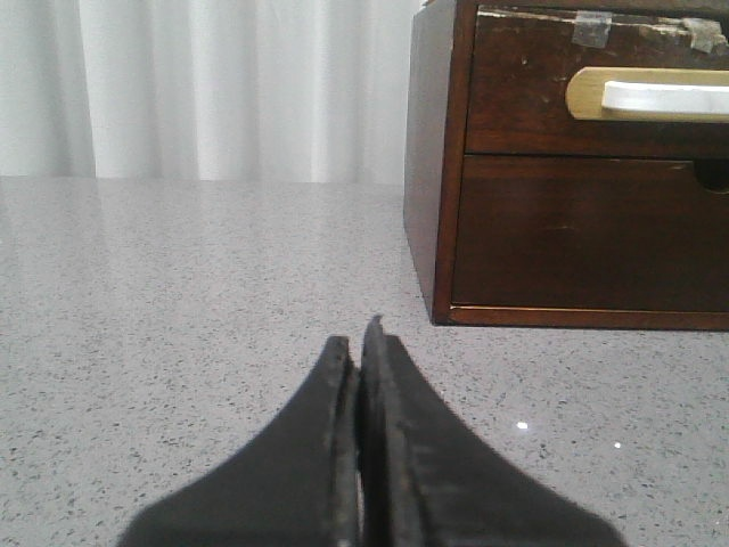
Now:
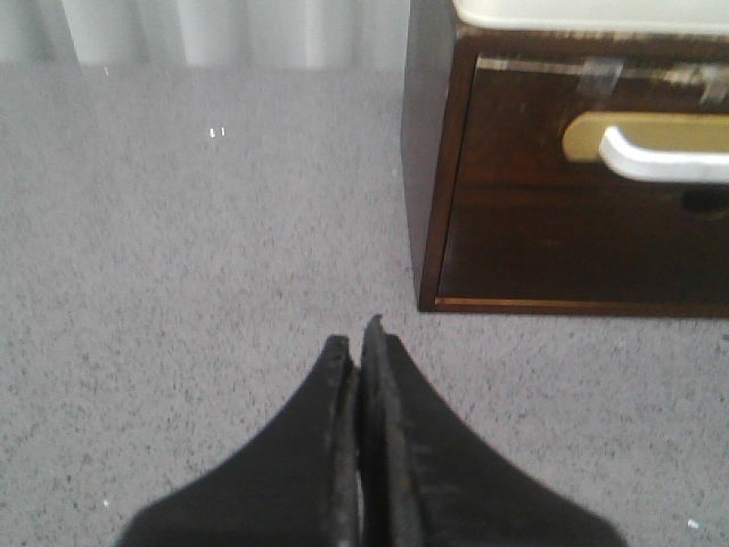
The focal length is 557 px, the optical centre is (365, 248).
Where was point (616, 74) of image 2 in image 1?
[608, 23]
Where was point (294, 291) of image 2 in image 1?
[295, 309]
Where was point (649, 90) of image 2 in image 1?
[641, 42]
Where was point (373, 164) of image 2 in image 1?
[376, 233]
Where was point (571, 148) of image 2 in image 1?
[575, 103]
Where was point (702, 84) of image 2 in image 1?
[689, 33]
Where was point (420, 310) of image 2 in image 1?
[435, 324]
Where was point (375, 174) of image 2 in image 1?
[379, 238]
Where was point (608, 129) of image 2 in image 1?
[609, 82]
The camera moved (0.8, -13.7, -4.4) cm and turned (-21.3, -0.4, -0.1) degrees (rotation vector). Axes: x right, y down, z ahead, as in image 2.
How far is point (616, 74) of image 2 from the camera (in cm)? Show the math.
In image 1: (608, 23)
Lens distortion: small
Without the rotation = (608, 23) rotated by (21.3, 0.4, 0.1) degrees = (681, -278)
Parallax in y = -278 - 74 = -352 px
Pixels from centre = -278 - 248 = -526 px
Depth = (focal length * move down - pixels from centre * move ahead) / parallax = (557 * (-13.7) - (-526) * (-4.4)) / (-352) = (-7630.9 - 2314.4) / (-352) = -9945.3 / (-352) = 28.3 cm
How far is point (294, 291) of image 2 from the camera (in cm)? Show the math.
In image 1: (295, 309)
Lens distortion: small
Without the rotation = (295, 309) rotated by (21.3, 0.4, 0.1) degrees = (297, 98)
Parallax in y = 98 - 291 = -193 px
Pixels from centre = 98 - 248 = -150 px
Depth = (focal length * move down - pixels from centre * move ahead) / parallax = (557 * (-13.7) - (-150) * (-4.4)) / (-193) = (-7630.9 - 660) / (-193) = -8290.9 / (-193) = 43.0 cm
